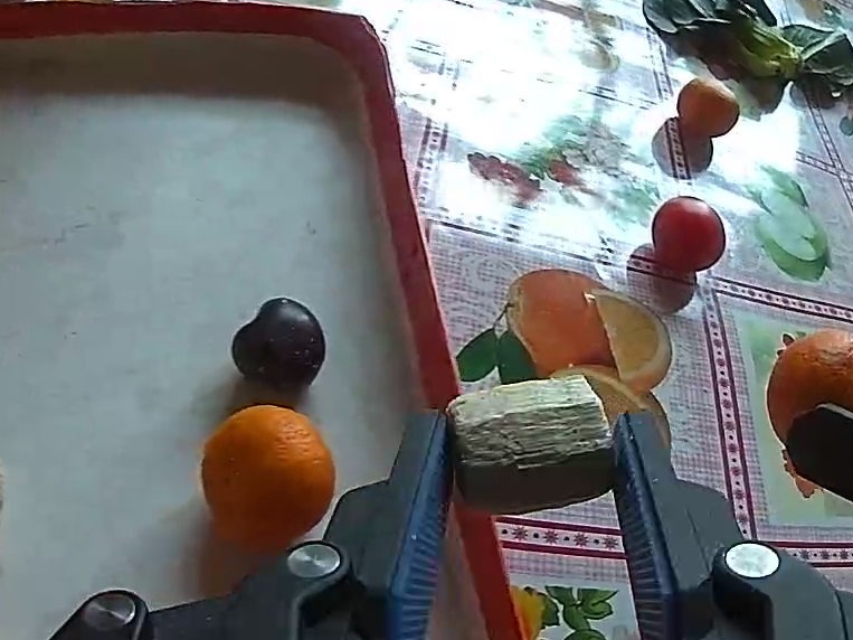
If the small orange fruit at (268, 464) is towed to the right on screen, is it being pulled toward the red tomato at (684, 227)?
yes
With fake shallow focus locked on the nearest part of the scene, which of the dark fruit at (281, 348) or the red tomato at (684, 227) would look crisper?
the dark fruit
With one ping from a sonar on the camera, would it pick up the echo off the dark fruit at (281, 348) before the one off the red tomato at (684, 227)?
yes
Turning the camera which way, left or right, would succeed in moving the dark fruit at (281, 348) toward the centre of the frame?
left
Seen from the camera, does reaching the dark fruit at (281, 348) from its right put the hand between the red tomato at (684, 227) and the dark fruit at (281, 348)?
yes
